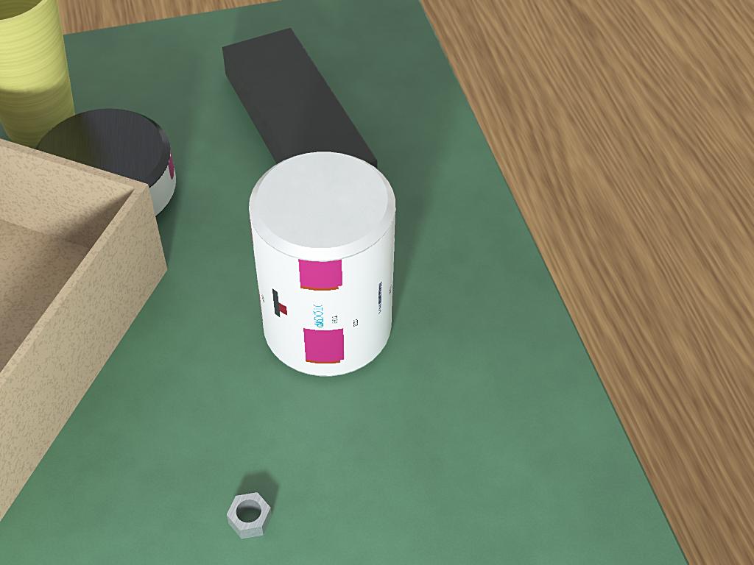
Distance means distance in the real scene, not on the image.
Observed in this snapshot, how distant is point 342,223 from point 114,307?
152 mm

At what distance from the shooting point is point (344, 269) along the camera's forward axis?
1.734ft

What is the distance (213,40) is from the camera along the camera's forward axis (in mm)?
785

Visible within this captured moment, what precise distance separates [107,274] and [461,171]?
0.811 feet

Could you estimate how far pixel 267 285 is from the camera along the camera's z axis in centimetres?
55.8

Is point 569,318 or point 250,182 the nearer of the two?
point 569,318

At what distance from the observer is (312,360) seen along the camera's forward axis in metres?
0.59

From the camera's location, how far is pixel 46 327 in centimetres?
53.3

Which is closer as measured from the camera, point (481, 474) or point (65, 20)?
point (481, 474)

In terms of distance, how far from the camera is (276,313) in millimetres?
570

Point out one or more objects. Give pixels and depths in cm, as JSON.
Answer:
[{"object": "nut", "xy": [249, 504], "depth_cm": 55.0}, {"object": "block", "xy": [290, 98], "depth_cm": 70.7}]

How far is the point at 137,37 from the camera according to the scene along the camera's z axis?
0.79m

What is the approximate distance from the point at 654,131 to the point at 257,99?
1.24 meters

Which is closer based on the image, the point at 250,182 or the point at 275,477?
the point at 275,477

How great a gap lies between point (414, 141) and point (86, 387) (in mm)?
272

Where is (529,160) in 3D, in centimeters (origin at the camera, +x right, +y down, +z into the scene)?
(25.0, -20.0, 176.8)

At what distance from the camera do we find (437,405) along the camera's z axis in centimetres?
59.4

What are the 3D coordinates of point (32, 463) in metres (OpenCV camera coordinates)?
(-0.180, 0.095, 0.562)
